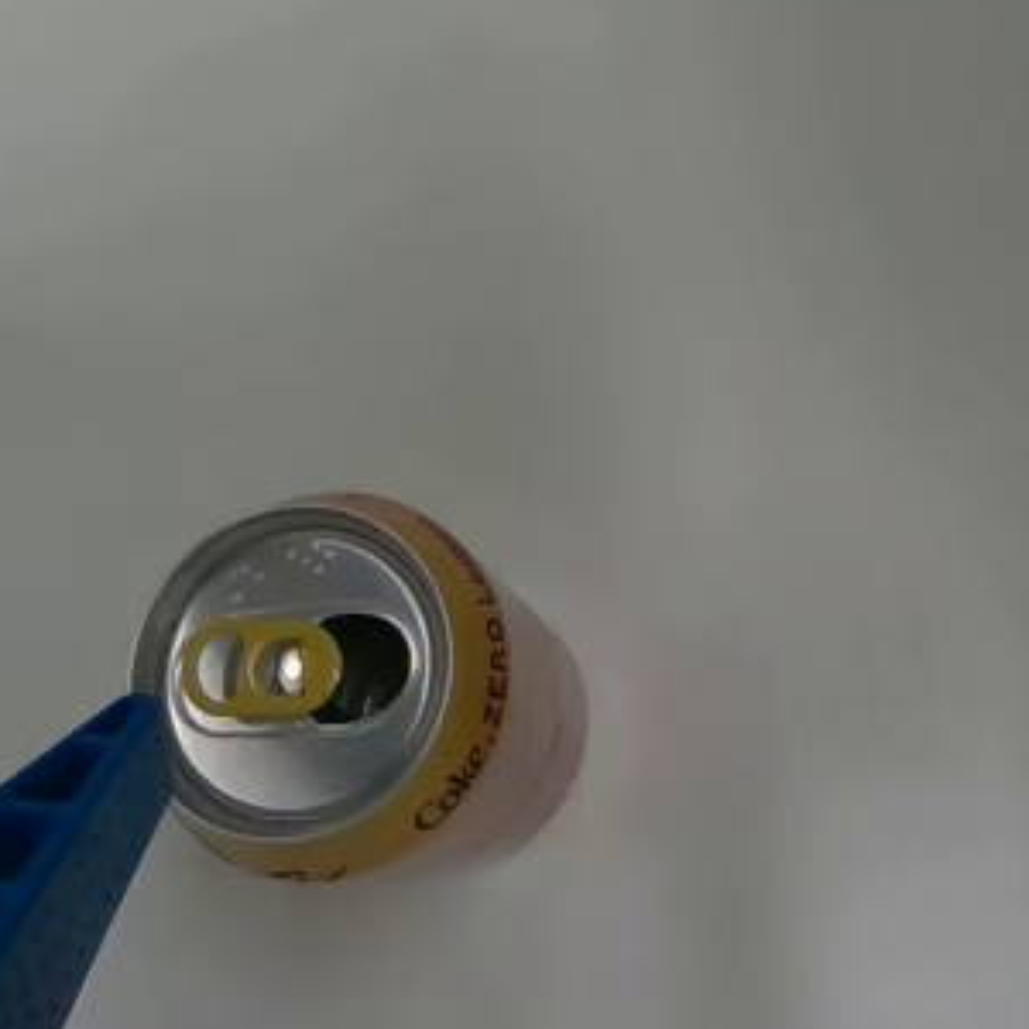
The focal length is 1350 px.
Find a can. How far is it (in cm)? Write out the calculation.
Pixel: (324, 687)
Endpoints: (330, 494), (385, 863)
Span in the image = sqrt((385 - 330)^2 + (863 - 494)^2) = 373 px
Physical span ≈ 6.1 cm
Depth = focal length * physical span / span in the image = 1350 * 6.1 / 373 = 22.1 cm
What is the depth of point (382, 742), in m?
0.215
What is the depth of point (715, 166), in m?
0.381
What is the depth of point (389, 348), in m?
0.369
